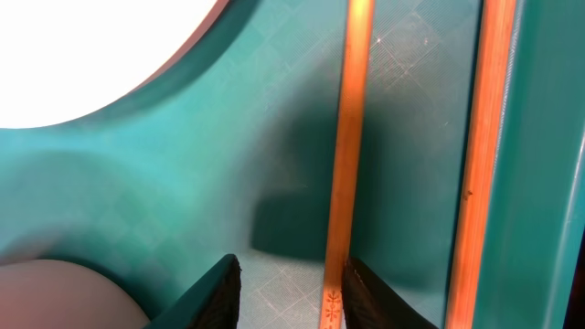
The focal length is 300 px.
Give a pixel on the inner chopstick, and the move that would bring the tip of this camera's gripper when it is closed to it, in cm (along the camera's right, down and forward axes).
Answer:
[340,228], offset (1.7, -1.4, 0.3)

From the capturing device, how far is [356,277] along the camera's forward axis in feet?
0.25

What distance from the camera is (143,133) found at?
110mm

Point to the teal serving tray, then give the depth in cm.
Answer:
[164, 174], 11.1 cm

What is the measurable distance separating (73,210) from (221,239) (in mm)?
66

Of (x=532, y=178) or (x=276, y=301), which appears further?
(x=276, y=301)

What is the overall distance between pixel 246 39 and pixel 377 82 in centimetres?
4.5

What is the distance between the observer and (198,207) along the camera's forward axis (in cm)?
11.1

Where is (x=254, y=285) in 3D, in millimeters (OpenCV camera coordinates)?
(-13, 46, 111)

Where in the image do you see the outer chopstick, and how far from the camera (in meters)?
[483,137], 0.086 meters

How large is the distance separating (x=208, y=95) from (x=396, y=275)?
0.293 ft

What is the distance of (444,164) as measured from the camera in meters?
0.09

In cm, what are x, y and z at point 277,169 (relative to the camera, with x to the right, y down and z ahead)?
(-0.4, 0.2, 10.3)

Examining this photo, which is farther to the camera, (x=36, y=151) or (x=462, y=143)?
(x=36, y=151)

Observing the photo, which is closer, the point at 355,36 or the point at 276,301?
the point at 355,36

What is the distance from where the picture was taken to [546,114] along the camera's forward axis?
8.1cm

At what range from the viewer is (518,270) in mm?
88

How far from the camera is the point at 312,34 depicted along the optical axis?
94 mm

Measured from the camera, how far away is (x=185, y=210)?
0.11 m

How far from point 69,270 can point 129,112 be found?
66 mm
